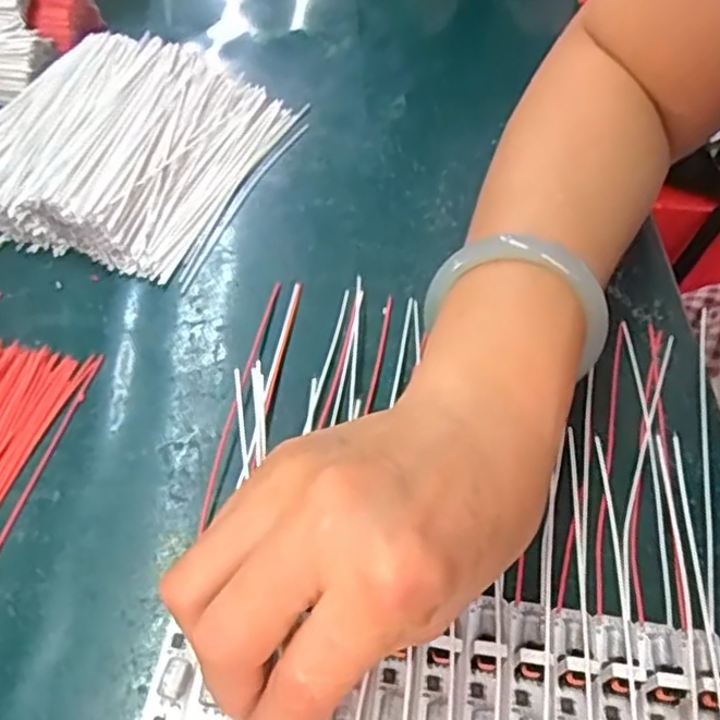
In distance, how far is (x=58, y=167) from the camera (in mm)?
358

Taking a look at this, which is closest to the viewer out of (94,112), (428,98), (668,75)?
(668,75)

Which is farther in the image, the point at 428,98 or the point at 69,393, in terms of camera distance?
the point at 428,98

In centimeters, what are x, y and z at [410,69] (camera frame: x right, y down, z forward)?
(3.0, -18.2, 47.1)

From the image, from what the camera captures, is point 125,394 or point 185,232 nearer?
point 125,394

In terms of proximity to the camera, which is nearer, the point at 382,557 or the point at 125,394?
the point at 382,557

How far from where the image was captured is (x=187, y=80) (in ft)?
1.365

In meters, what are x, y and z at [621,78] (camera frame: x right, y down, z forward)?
(0.106, -0.114, 0.309)

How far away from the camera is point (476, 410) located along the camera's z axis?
0.222 meters

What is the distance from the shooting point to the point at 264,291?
13.56 inches

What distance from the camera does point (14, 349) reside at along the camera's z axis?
30.8cm

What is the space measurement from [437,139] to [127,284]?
200 millimetres

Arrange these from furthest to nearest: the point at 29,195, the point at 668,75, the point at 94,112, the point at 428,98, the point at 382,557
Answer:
the point at 428,98
the point at 94,112
the point at 29,195
the point at 668,75
the point at 382,557

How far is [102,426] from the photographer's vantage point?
0.294 meters

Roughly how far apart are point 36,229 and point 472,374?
0.237 m

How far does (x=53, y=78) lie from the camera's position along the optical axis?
0.401m

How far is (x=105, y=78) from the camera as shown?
1.325 ft

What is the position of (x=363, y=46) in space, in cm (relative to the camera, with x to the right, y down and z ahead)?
(0.1, -19.7, 47.4)

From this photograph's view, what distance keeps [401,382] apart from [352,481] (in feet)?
0.432

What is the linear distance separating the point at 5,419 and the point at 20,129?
0.569 ft

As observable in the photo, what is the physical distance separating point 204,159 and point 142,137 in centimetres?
3.3

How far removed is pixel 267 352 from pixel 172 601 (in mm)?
150

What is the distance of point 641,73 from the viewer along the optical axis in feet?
1.004
